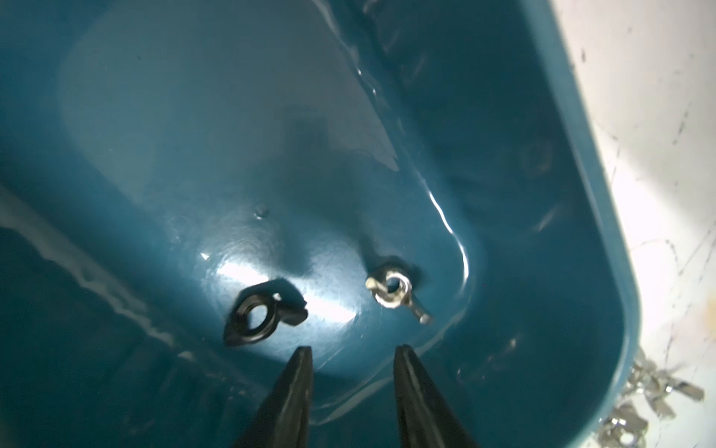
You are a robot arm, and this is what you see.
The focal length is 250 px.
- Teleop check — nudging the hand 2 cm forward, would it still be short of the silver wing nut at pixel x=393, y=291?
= yep
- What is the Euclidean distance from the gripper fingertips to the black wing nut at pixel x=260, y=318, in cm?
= 5.2
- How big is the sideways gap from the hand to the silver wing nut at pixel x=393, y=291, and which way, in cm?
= right: 2.1
